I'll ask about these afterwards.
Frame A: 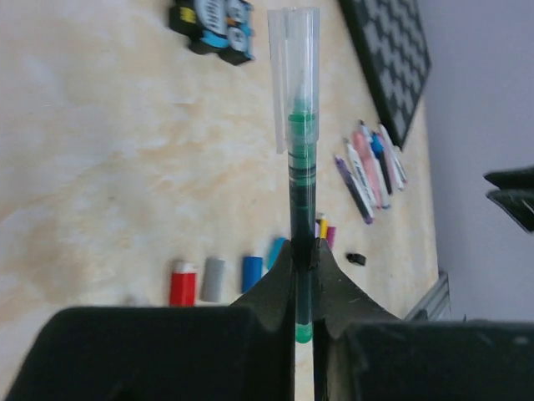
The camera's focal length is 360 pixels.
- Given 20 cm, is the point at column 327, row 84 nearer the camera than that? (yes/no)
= no
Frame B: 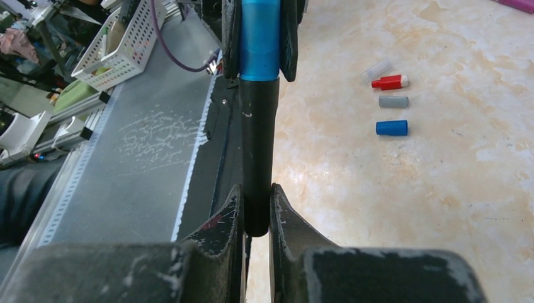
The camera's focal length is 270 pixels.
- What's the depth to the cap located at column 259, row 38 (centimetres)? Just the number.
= 9.7
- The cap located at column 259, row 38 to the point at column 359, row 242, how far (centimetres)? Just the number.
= 23.1
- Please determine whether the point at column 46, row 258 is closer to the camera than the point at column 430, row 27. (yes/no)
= yes
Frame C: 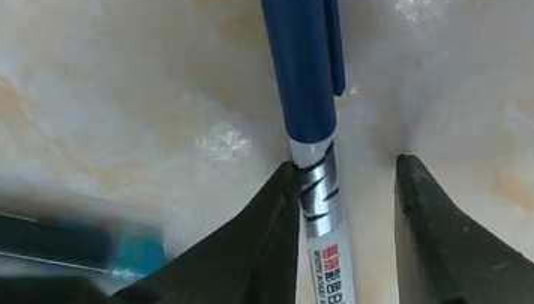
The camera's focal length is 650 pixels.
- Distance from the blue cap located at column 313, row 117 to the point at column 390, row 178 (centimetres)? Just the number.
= 3.2
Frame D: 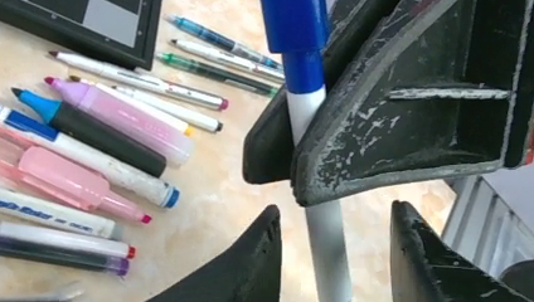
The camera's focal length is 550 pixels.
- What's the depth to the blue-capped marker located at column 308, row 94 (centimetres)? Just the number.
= 12.4
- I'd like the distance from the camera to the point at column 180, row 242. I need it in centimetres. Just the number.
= 36.3
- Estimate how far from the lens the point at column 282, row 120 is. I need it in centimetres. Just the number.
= 13.2
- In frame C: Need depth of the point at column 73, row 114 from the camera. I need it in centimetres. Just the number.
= 14.3
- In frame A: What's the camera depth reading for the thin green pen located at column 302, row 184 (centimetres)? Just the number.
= 12.5
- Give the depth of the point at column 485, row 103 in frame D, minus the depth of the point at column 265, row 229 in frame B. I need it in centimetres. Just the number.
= 2.4
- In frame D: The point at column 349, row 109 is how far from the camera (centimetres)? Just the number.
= 12.7
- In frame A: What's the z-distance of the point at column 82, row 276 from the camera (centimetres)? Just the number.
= 20.5
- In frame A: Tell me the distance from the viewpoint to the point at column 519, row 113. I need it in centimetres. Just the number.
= 69.2
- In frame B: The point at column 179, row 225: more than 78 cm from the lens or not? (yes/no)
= no
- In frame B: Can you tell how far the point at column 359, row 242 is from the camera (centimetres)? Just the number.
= 26.6
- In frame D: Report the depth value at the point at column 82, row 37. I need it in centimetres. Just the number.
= 38.4
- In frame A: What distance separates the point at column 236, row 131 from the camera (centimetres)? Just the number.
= 30.3
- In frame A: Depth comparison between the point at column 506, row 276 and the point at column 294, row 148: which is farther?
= point at column 506, row 276
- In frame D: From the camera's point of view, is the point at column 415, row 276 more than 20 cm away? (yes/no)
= no
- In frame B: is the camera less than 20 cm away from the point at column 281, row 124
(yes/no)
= no
